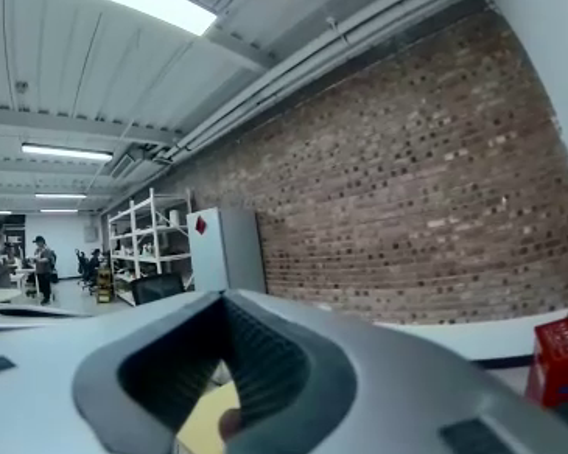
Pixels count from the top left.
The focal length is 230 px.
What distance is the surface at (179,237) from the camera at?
11 feet
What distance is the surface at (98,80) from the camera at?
5 feet
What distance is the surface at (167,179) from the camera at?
12 feet
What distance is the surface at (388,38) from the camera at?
5 feet
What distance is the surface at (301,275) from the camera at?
8 feet
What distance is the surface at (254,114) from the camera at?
8 feet
